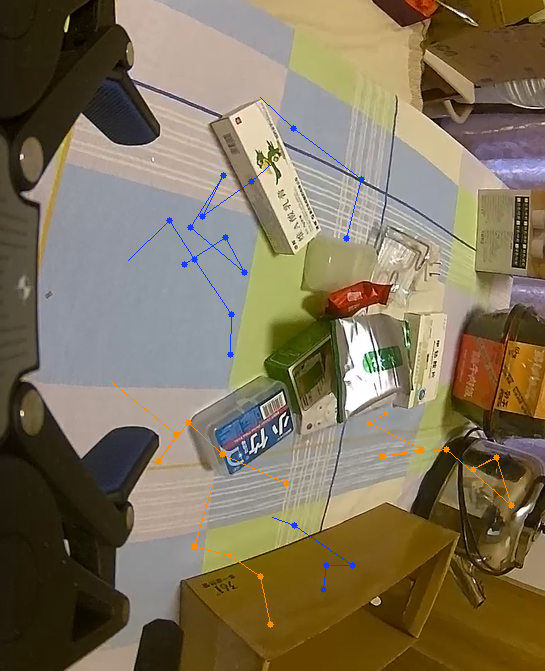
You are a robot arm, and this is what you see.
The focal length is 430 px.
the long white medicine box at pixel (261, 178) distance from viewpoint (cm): 31.5
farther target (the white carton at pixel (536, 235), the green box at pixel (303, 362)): white carton
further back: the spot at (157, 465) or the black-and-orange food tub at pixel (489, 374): black-and-orange food tub at pixel (489, 374)
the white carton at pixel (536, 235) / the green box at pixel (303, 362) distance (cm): 42.9
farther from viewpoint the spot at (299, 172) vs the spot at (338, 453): spot at (338, 453)
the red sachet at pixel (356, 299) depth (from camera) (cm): 39.0
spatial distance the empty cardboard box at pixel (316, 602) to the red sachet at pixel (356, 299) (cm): 29.6
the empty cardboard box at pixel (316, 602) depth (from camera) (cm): 36.0
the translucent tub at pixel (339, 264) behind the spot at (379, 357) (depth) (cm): 6.6
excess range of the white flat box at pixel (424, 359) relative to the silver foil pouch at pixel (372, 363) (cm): 17.6
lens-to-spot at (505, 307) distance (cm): 74.5
